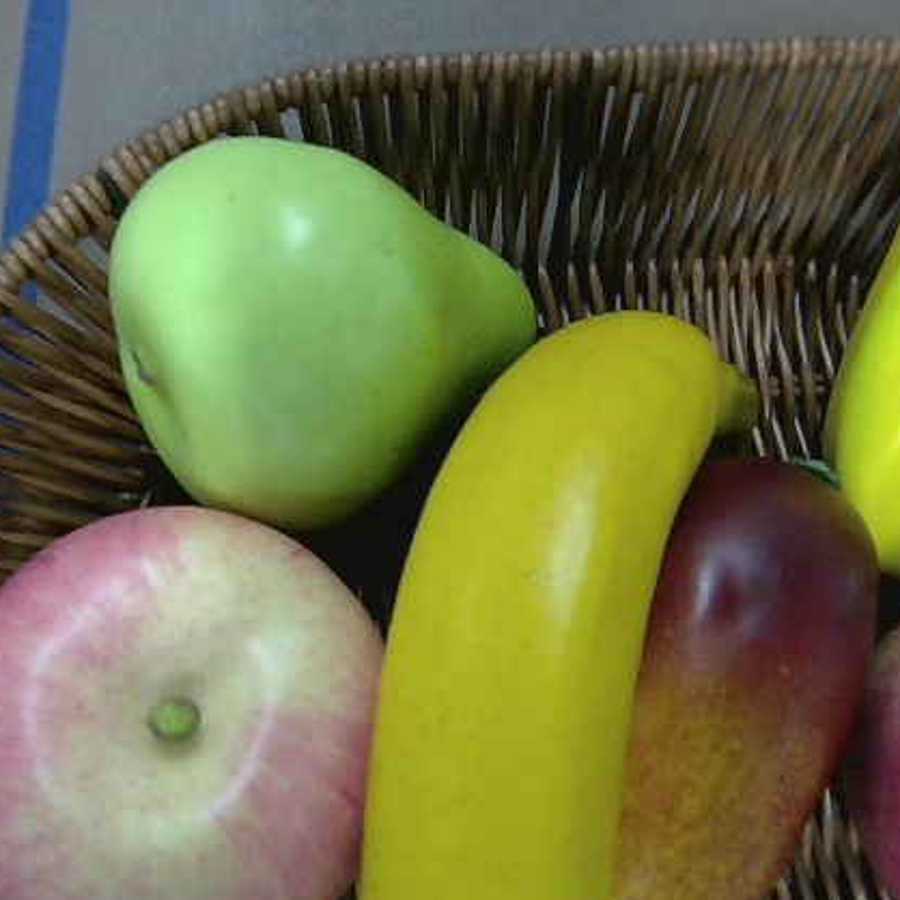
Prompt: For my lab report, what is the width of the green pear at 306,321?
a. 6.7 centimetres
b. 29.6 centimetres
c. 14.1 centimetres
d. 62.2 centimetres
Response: a

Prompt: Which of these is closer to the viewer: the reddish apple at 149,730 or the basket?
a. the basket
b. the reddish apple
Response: b

